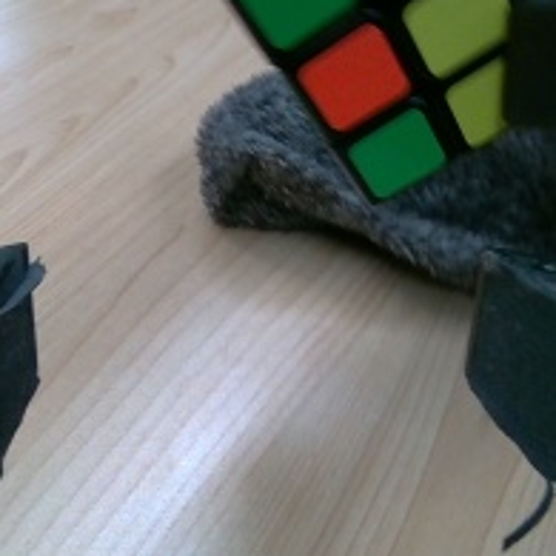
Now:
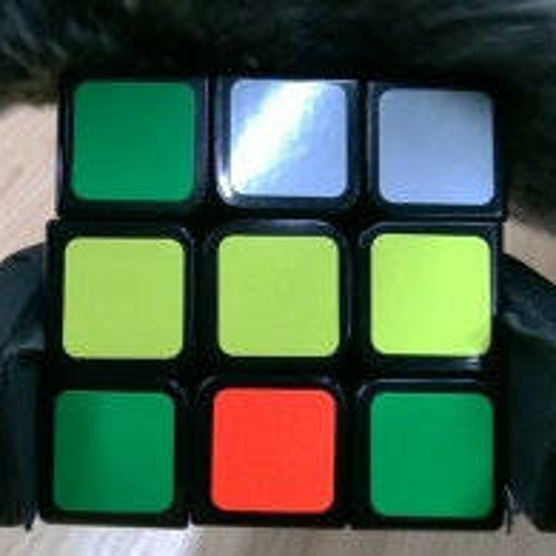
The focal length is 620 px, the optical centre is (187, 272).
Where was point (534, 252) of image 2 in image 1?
out of view
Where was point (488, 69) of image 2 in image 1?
moved
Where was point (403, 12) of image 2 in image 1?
moved
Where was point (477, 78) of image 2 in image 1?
out of view
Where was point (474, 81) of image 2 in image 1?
out of view
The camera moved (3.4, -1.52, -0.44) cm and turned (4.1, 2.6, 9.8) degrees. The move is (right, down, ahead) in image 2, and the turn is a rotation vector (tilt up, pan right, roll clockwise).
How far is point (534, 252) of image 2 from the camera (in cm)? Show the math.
Same point in image 1: out of view, so can't triangulate
Depth by eye ≈ 25.3 cm
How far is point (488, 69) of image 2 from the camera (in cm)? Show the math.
Same point in image 1: it moved, so can't triangulate
Depth by eye ≈ 7.8 cm
